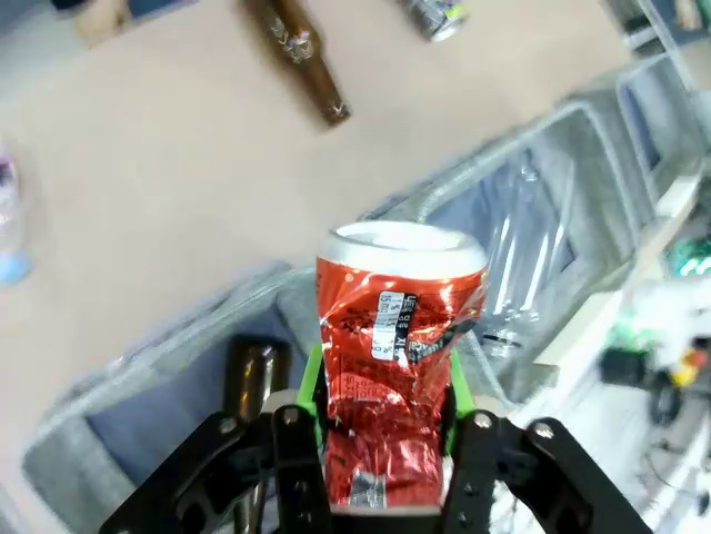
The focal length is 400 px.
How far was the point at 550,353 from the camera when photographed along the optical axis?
391 millimetres

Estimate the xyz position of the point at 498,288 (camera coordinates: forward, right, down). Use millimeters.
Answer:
(437, 161, 18)

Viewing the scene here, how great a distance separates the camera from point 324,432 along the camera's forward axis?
0.387 feet

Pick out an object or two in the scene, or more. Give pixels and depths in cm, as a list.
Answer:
- red can (397,335): 10.4 cm

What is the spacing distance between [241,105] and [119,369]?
0.28m

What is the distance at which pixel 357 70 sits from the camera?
16.10 inches

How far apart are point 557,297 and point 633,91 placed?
0.45m

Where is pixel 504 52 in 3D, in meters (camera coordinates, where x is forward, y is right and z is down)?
(0.477, 0.208, -0.306)

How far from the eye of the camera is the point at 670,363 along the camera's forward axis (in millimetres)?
665

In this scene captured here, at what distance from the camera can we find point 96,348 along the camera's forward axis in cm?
31.7

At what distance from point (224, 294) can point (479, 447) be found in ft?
1.00

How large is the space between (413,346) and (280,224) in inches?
11.51

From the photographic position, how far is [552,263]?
1.528ft

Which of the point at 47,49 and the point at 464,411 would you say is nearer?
the point at 464,411

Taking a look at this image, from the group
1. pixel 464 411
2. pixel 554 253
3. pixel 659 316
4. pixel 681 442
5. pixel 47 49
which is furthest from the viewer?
pixel 681 442

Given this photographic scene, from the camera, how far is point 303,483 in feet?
0.27

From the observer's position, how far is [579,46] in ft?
1.76

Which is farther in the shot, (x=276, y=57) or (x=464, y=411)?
(x=276, y=57)
